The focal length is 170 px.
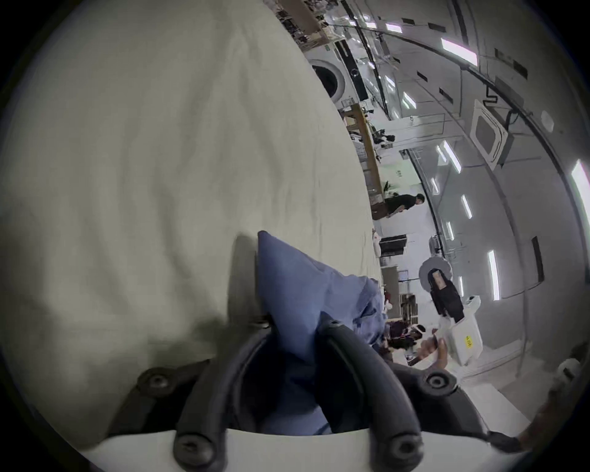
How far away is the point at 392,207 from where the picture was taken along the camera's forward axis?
3828 mm

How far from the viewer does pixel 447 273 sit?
2.698m

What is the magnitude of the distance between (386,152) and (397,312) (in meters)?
6.105

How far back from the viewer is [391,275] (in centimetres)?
336.9

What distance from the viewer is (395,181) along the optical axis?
463.8 cm

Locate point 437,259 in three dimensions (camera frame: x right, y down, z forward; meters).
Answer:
(3.117, 0.510, 2.984)

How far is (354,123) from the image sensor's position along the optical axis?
5531mm

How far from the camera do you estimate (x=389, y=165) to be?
195.10 inches

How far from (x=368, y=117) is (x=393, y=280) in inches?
238.27

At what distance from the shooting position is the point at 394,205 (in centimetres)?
381.2

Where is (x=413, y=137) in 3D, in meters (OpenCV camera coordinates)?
(4.669, -3.920, 5.132)

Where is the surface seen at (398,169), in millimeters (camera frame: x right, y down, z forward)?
(3334, -2175, 4746)

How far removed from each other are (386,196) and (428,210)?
518.6 centimetres

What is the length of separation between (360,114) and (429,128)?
6466mm

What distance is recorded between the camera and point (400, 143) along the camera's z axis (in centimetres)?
551.1

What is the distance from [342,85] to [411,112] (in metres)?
7.179

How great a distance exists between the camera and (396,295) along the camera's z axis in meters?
3.168
